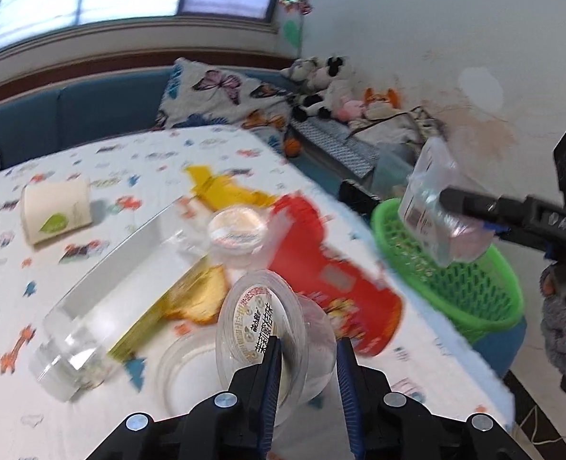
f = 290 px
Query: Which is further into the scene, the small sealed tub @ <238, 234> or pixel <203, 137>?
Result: pixel <203, 137>
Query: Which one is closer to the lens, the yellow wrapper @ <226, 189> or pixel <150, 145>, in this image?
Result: yellow wrapper @ <226, 189>
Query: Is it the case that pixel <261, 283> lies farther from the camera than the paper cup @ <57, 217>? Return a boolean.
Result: false
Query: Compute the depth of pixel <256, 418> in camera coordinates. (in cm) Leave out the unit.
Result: 7
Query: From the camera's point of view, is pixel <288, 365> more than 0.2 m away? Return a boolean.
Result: false
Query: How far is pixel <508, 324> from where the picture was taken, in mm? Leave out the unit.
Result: 266
